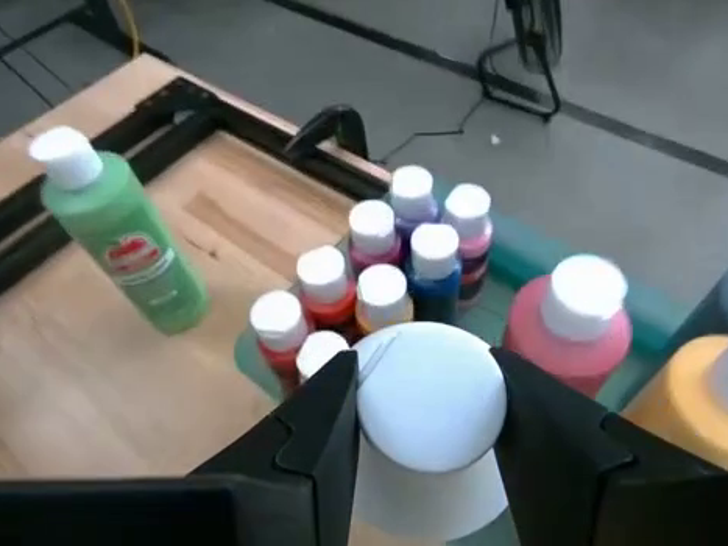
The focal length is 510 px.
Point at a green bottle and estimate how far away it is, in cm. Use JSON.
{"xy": [95, 200], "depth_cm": 27.1}
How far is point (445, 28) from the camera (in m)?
2.091
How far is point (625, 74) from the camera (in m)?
1.850
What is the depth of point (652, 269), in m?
1.365
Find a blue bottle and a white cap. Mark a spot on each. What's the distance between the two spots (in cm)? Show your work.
Blue bottle: at (435, 265), depth: about 28.2 cm
White cap: at (61, 148), depth: about 25.8 cm
Offset across the image: about 20.4 cm
Depth offset = 28.2 - 25.8 = 2.4 cm
Straight-line distance = sqrt(offset across the image^2 + depth offset^2) = sqrt(20.4^2 + 2.4^2) = 20.5 cm
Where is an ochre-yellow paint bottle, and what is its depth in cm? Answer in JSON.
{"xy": [725, 403], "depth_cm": 17.8}
